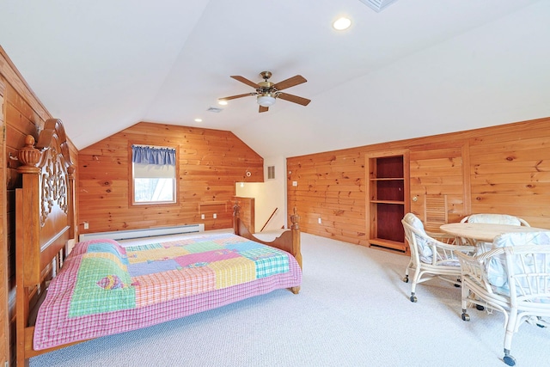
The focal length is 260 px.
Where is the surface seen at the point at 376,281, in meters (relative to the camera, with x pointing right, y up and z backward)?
(1.32, -1.27, -3.36)

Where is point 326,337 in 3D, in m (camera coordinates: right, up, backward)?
(0.43, -1.27, -2.14)

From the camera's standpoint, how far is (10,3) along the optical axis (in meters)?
1.07

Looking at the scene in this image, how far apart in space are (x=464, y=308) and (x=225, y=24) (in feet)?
11.2

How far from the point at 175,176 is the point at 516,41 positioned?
6309 mm

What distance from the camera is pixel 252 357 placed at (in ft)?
6.26

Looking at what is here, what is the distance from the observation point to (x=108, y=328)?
1896mm

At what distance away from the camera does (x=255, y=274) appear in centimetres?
263

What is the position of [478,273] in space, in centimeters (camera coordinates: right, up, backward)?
(168, -74, -214)

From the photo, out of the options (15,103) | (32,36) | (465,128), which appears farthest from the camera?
(465,128)

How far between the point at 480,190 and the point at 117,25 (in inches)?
182

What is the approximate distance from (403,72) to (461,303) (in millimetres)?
2720

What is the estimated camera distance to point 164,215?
20.5ft

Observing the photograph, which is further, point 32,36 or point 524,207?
point 524,207

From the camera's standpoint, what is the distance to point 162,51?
7.89ft

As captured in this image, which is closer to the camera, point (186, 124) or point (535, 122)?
point (535, 122)

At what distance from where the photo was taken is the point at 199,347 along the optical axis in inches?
79.9

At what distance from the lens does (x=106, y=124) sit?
14.0 feet

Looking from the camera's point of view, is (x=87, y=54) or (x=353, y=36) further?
(x=353, y=36)

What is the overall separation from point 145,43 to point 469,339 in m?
3.52

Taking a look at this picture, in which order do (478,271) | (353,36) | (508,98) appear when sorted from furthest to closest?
(508,98) → (353,36) → (478,271)

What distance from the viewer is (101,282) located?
2.01 m

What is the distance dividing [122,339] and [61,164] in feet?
5.75
